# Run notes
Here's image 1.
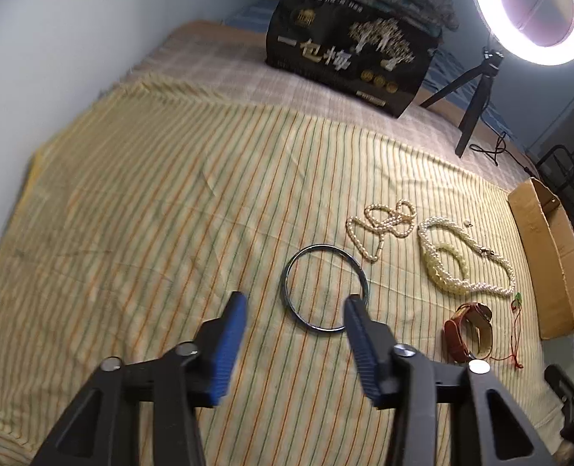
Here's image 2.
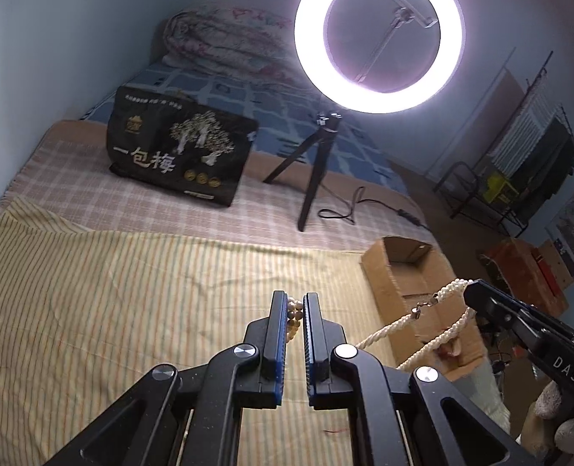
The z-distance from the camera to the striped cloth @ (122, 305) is 24.8 cm.
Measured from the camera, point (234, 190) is 39.8 cm away.
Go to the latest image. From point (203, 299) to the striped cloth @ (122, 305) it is 10.1 cm.
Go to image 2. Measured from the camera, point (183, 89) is 71.6 cm away.
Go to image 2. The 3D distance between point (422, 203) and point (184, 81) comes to 162.4 cm.
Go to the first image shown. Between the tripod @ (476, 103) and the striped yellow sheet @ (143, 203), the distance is 48.4 cm.
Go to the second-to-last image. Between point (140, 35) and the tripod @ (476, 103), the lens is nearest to point (140, 35).
